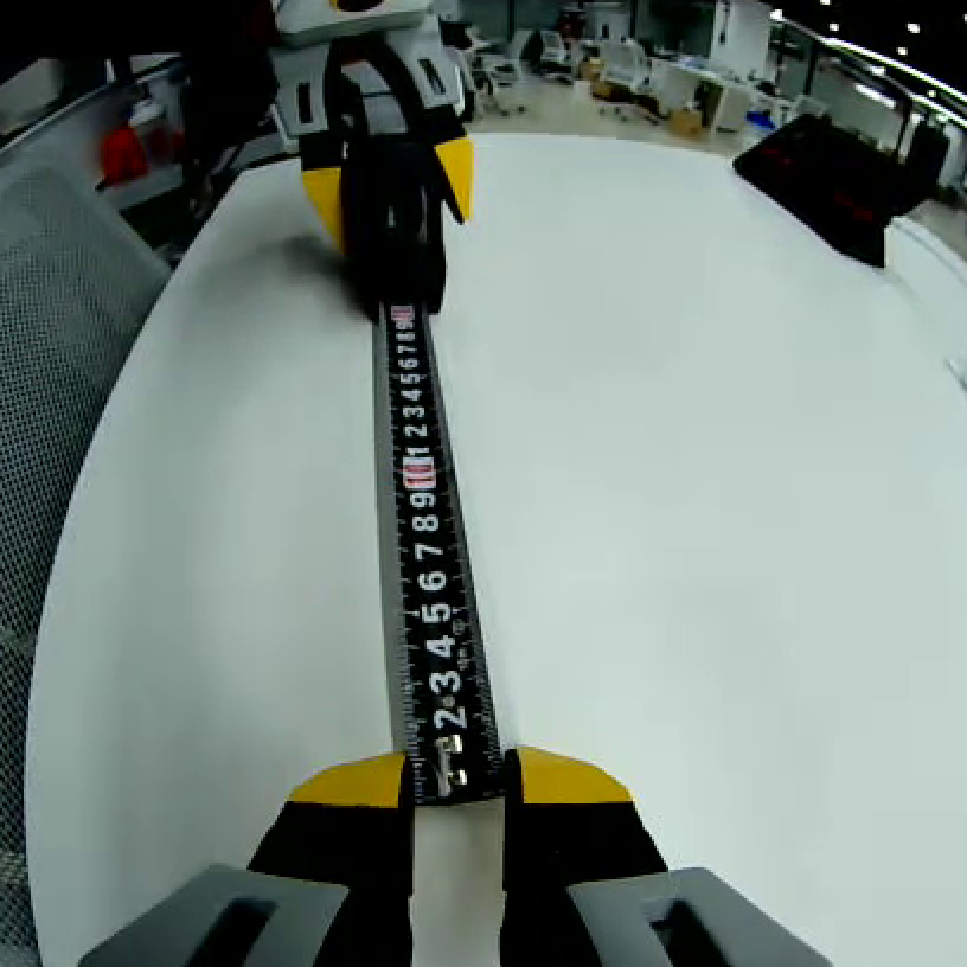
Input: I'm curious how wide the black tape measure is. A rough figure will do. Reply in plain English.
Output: Just about 1 in.
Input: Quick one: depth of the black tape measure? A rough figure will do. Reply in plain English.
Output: The camera is 5 in from the black tape measure.
